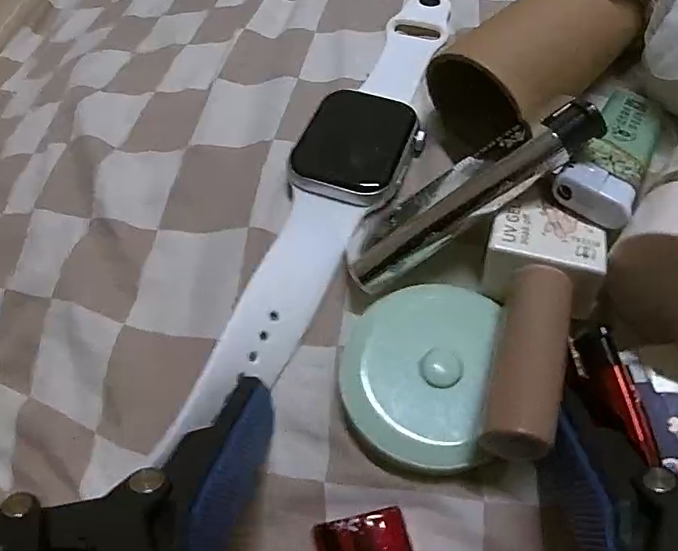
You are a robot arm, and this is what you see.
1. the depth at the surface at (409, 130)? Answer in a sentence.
Seen from the camera, the surface at (409, 130) lies at a depth of 15.1cm.
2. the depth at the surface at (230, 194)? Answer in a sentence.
Seen from the camera, the surface at (230, 194) lies at a depth of 16.1cm.
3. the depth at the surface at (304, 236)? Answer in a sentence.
Seen from the camera, the surface at (304, 236) lies at a depth of 14.1cm.
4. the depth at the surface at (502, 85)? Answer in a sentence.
Seen from the camera, the surface at (502, 85) lies at a depth of 12.2cm.
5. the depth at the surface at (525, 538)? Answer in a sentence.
Seen from the camera, the surface at (525, 538) lies at a depth of 9.5cm.
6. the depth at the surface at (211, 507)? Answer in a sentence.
Seen from the camera, the surface at (211, 507) lies at a depth of 7.7cm.
